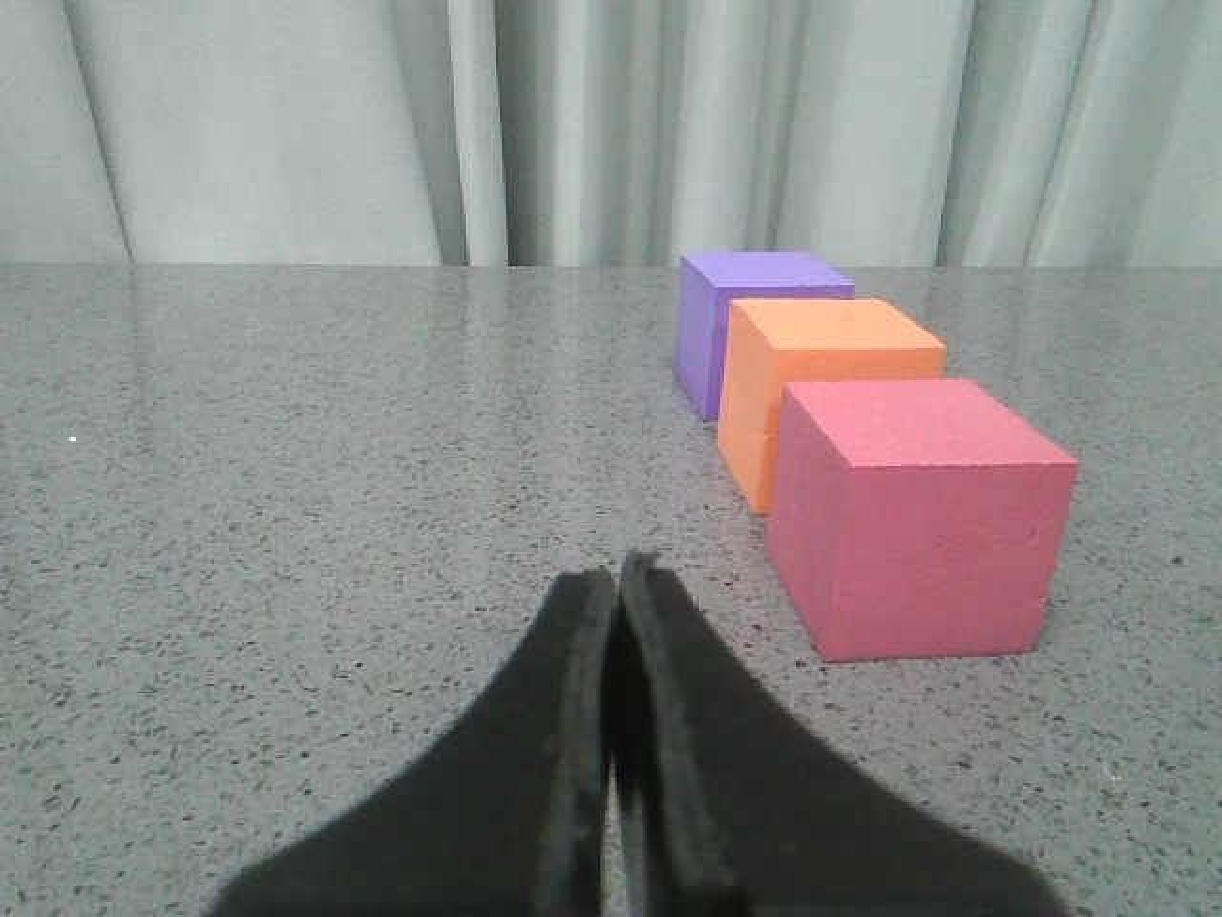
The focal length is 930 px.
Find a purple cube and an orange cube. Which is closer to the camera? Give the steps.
Purple cube: at (715, 277), depth: about 38.7 cm
Orange cube: at (783, 342), depth: about 30.4 cm
Compare the depths: 30.4 < 38.7
Closer to the camera: orange cube
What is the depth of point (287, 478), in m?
0.34
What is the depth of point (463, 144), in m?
0.59
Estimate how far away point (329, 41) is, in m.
0.56
